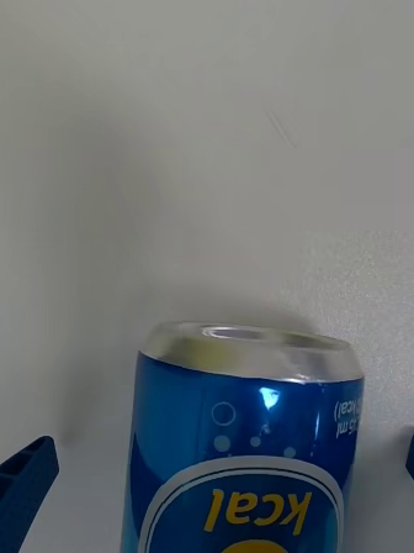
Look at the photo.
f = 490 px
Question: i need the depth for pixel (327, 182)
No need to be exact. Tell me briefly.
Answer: Seen from the camera, pixel (327, 182) lies at a depth of 13 centimetres.

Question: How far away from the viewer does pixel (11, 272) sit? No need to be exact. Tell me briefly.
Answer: The camera is separated from pixel (11, 272) by 15 centimetres.

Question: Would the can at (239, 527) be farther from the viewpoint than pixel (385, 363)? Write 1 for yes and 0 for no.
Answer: 0

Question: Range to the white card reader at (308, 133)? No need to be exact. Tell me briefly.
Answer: I don't see the white card reader anywhere in the frame.

